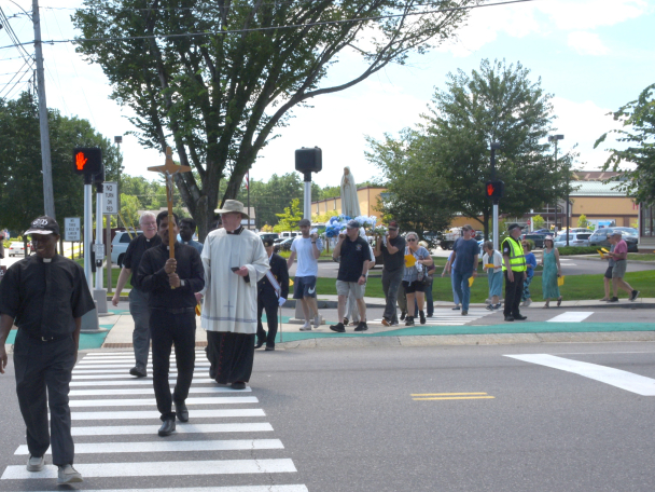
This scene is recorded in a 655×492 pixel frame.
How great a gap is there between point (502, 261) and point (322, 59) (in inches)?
489

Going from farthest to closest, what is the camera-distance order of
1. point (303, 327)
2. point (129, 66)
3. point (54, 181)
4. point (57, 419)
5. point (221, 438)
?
1. point (54, 181)
2. point (129, 66)
3. point (303, 327)
4. point (221, 438)
5. point (57, 419)

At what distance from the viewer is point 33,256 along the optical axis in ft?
18.1

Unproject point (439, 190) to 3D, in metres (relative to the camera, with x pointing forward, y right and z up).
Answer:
(39.50, 5.21, 2.60)

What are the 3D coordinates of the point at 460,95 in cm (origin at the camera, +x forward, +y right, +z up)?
(4173, 655, 743)

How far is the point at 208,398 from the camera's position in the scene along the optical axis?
334 inches

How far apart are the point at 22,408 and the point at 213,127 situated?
20904mm

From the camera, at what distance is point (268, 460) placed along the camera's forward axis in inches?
238

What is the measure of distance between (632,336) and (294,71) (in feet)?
50.3

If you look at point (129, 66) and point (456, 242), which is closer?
point (456, 242)

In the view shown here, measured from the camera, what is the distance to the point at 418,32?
27819mm

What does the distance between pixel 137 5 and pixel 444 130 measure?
19092 mm

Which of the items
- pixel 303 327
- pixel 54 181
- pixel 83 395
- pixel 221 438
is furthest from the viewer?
pixel 54 181

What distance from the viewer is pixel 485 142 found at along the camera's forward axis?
40375 millimetres

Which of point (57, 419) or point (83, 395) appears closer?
point (57, 419)

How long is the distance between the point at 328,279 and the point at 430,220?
9891 millimetres

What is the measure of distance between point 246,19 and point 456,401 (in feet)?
63.5

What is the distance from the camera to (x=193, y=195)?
92.3 ft

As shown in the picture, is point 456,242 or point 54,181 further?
point 54,181

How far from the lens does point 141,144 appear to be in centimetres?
2762

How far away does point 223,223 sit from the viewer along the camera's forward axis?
787cm

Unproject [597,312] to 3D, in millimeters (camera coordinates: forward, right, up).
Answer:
(19461, 6142, -1513)

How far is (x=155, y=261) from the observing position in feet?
23.1
